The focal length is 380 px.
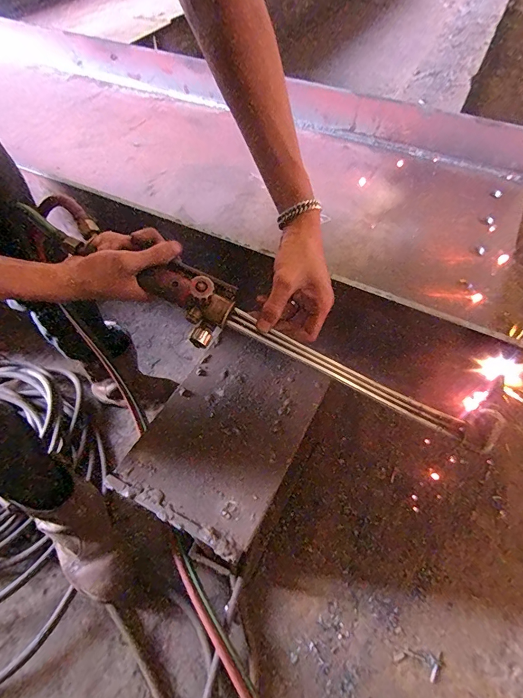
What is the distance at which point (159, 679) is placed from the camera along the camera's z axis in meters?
0.667

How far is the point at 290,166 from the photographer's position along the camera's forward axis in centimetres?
38.2

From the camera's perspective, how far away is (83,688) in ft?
2.189

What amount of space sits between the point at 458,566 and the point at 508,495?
0.685ft

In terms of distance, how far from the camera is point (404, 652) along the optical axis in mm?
693

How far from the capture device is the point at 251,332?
1.377 ft

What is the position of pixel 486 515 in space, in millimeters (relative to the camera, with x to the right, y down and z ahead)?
(493, 364, 830)

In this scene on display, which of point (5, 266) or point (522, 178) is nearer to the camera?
point (5, 266)

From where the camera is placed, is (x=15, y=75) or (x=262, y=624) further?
(x=15, y=75)

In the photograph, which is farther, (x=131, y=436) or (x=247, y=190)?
(x=131, y=436)

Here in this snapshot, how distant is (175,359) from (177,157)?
52.2 centimetres

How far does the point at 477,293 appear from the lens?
539 millimetres

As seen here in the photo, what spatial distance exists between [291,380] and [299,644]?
0.516m

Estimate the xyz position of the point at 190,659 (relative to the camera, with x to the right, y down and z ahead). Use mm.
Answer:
(-127, 557, 681)

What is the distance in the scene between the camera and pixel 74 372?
3.317 ft

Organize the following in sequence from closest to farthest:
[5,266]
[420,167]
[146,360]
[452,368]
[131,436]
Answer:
[5,266]
[452,368]
[420,167]
[131,436]
[146,360]

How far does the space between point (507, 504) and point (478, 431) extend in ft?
0.547

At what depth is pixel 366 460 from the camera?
901mm

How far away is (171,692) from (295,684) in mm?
217

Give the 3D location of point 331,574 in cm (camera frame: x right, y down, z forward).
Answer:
(14.3, 46.0, 77.4)

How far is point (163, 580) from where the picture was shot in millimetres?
724

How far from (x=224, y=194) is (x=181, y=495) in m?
0.520

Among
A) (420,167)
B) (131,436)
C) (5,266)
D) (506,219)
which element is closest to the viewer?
(5,266)
